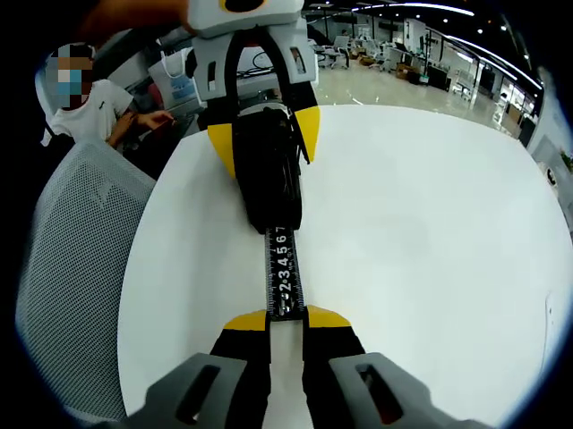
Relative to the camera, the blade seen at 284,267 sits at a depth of 0.134 m.
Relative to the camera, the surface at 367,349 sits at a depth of 0.103 m.
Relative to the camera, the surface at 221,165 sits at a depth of 0.231 m.
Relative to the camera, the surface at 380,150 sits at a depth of 0.211 m.
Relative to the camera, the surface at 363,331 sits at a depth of 0.110 m.
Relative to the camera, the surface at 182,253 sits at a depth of 0.165 m.
